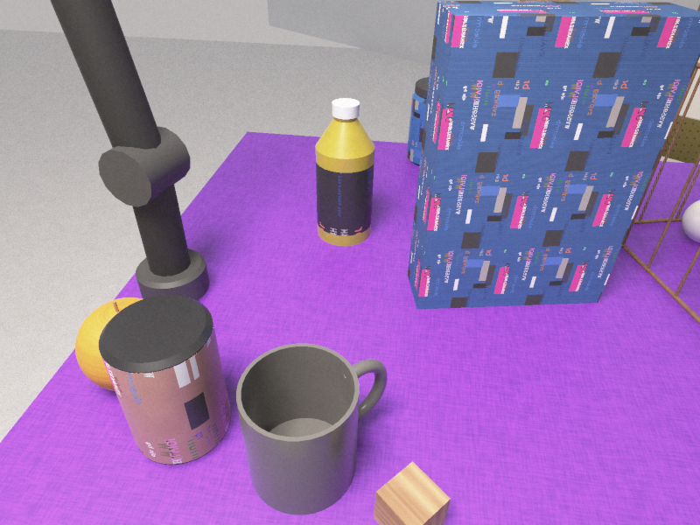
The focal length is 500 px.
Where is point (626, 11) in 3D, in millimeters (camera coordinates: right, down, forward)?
(208, -189, 376)

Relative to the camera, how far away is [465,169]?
0.428m

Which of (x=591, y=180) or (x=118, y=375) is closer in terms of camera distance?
(x=118, y=375)

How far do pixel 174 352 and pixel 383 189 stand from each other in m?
0.474

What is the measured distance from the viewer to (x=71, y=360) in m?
0.456

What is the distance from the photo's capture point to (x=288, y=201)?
0.698 metres

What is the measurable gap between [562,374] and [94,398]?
411 mm

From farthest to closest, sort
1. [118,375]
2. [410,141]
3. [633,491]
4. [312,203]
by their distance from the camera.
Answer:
[410,141] → [312,203] → [633,491] → [118,375]

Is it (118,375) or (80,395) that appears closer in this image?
(118,375)

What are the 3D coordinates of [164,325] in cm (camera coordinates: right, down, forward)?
(-12.6, 4.3, 33.8)

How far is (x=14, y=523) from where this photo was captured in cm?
33.8

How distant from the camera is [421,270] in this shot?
0.493m

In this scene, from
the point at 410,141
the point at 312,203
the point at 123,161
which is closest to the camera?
the point at 123,161

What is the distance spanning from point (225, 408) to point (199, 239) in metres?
0.289

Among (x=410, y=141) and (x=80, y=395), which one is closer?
(x=80, y=395)

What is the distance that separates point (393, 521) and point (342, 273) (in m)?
0.293

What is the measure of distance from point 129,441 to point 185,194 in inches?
88.12

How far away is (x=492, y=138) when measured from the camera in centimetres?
41.3

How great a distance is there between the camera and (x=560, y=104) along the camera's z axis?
1.311 ft

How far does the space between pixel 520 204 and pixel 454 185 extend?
0.219 ft

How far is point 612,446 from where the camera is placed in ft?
1.294

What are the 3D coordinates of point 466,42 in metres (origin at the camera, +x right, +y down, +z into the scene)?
(0.086, -0.161, 0.366)

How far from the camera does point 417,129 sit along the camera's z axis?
76.1 centimetres
